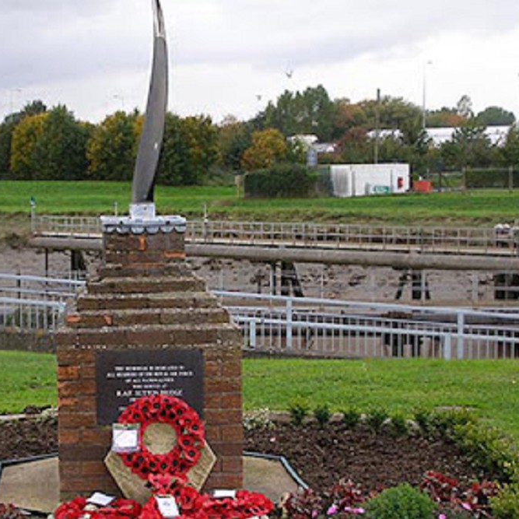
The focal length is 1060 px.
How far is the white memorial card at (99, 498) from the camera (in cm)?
766.0
